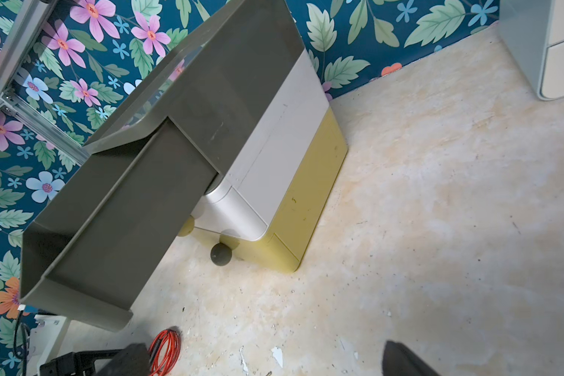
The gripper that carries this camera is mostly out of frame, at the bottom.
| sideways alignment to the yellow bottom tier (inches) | 0.8 to the right |
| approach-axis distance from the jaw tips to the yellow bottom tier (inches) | 6.4 |
